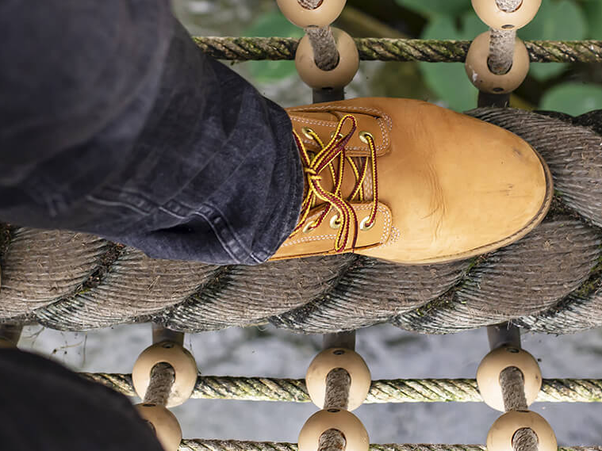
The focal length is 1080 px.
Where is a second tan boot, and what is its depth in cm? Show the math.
Position in the image: (411, 181)
Edges: (304, 176), (551, 193)
Apparent span = sqrt((551 - 304)^2 + (193 - 176)^2) = 248 px
Physical span ≈ 18.5 cm
Distance = focal length * physical span / apparent span = 1080 * 18.5 / 248 = 80.6 cm
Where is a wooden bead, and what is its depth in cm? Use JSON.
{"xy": [493, 10], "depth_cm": 81.2}
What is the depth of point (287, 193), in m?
0.72
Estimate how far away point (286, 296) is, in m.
0.84
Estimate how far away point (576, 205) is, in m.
0.83
